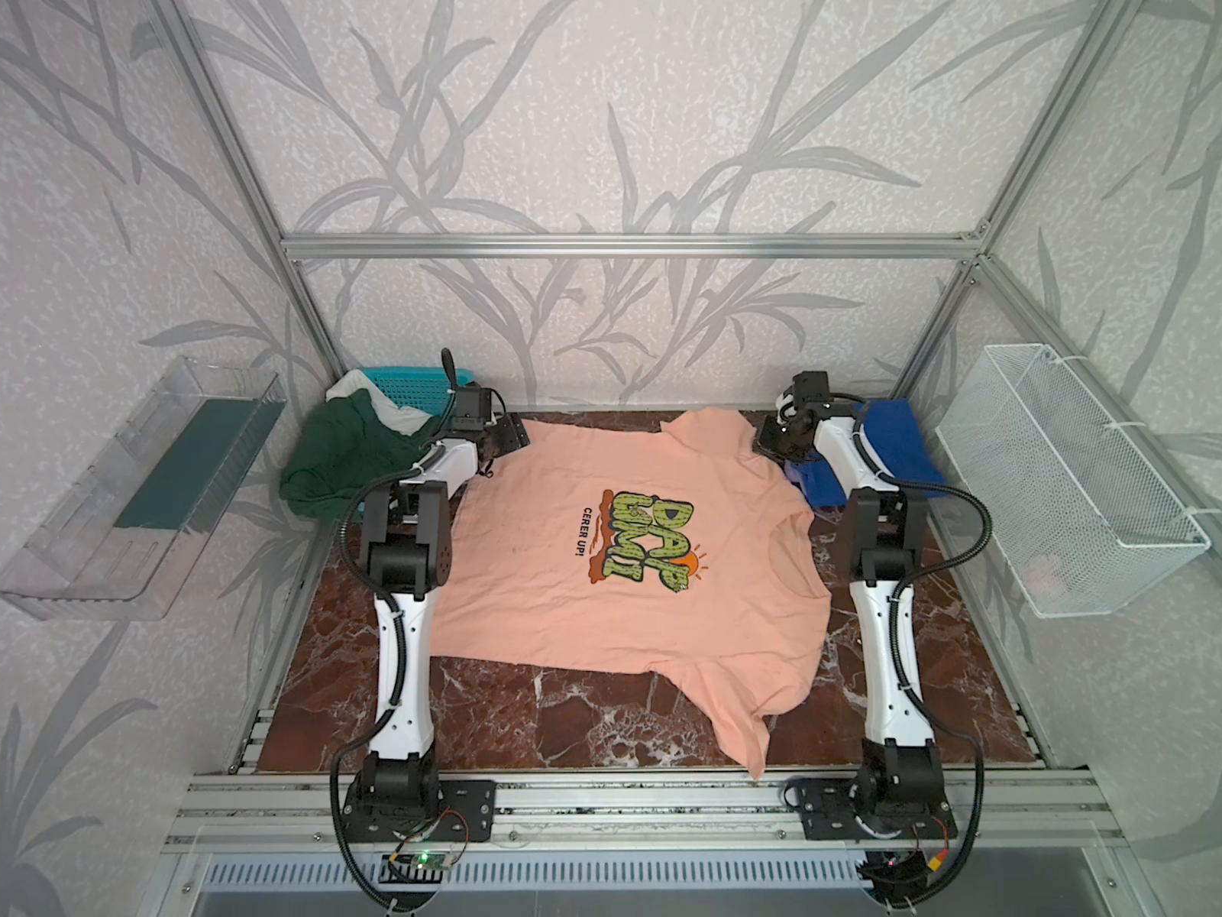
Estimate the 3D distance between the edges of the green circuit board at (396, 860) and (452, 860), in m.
0.075
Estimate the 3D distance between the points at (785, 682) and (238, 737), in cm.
84.1
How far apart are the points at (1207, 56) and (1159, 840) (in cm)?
92.7
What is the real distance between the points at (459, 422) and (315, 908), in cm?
66.9
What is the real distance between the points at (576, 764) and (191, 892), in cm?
49.5
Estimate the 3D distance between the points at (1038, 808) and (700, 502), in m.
0.649
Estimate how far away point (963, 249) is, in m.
0.968
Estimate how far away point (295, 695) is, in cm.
86.0
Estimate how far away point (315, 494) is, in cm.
96.8
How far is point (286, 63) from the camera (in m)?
0.777
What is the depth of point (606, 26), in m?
0.753
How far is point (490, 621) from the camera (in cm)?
92.9
